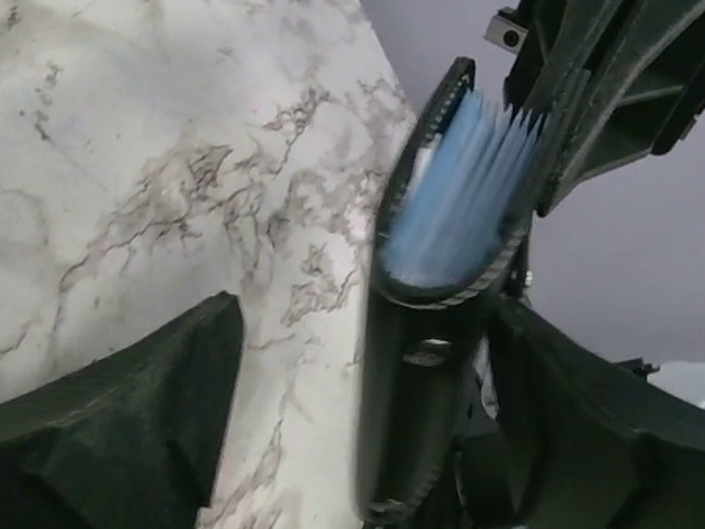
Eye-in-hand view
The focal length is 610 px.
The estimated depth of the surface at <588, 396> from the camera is 0.08 m.
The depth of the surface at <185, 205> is 0.30 m.
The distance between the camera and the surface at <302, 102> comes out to 0.42 m.
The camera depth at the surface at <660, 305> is 0.64 m.
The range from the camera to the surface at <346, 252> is 0.41 m.
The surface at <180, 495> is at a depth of 0.11 m.
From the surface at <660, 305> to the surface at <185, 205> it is 0.54 m.
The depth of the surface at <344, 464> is 0.34 m.
